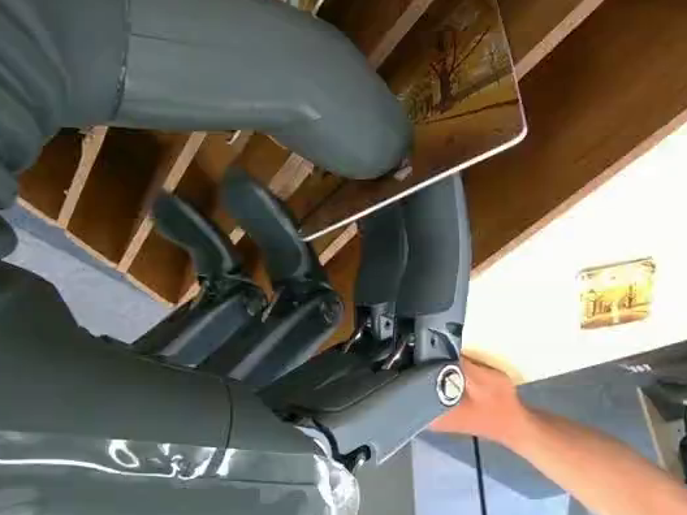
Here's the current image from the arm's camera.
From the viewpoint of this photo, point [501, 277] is 0.397m away.
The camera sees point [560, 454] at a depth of 0.525m.
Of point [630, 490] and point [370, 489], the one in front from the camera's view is point [630, 490].
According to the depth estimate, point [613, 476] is 0.540m from the camera.
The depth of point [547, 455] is 0.523m.
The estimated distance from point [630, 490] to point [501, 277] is 0.326m.
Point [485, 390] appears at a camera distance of 0.487m.
